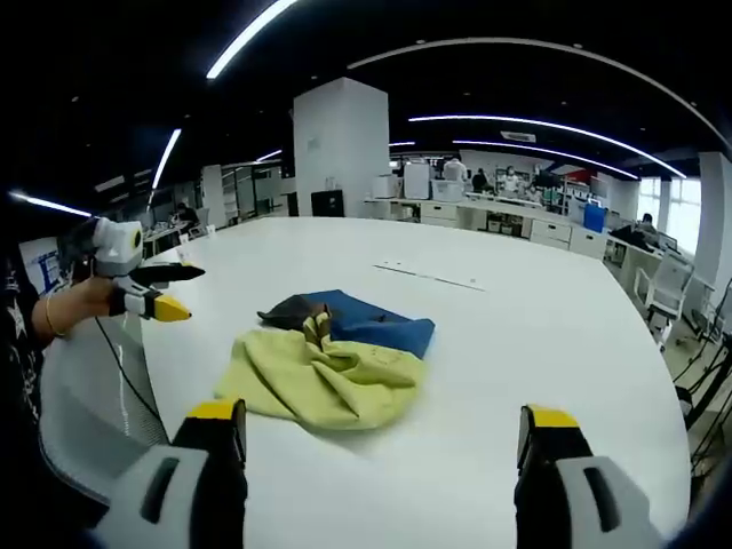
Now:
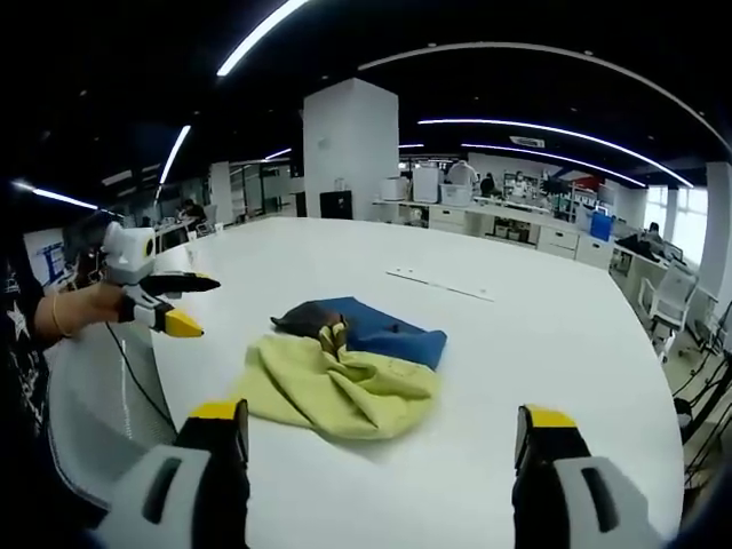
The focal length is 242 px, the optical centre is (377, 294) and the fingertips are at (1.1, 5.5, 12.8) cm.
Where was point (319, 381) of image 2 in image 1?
[303, 372]
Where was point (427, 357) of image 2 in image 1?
[412, 345]
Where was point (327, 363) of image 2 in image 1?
[311, 353]
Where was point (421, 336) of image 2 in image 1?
[406, 324]
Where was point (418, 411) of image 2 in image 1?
[402, 399]
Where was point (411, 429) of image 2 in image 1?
[395, 418]
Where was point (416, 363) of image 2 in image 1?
[400, 350]
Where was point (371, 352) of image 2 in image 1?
[355, 341]
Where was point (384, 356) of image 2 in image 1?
[367, 344]
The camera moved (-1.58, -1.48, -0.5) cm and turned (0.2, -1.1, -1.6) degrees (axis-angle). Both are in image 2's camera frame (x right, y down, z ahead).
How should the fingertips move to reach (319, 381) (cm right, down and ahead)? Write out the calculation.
Same point in image 1: (303, 372)
Lens distortion: too large to triangulate
Depth ~ 28.7 cm
Right of the camera ~ -7.3 cm
Down from the camera ~ 11.1 cm
From the fingertips = (right, down, depth) - fingertips = (-7.3, 11.1, 28.7) - (1.1, 5.5, 12.8) = (-8.4, 5.6, 15.9) cm
Is that point where the fingertips would close? no
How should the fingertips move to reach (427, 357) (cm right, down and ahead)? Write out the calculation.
Same point in image 1: (412, 345)
Lens distortion: too large to triangulate
Depth ~ 30.4 cm
Right of the camera ~ 6.6 cm
Down from the camera ~ 8.3 cm
From the fingertips = (right, down, depth) - fingertips = (6.6, 8.3, 30.4) - (1.1, 5.5, 12.8) = (5.5, 2.8, 17.6) cm
Is that point where the fingertips would close? no
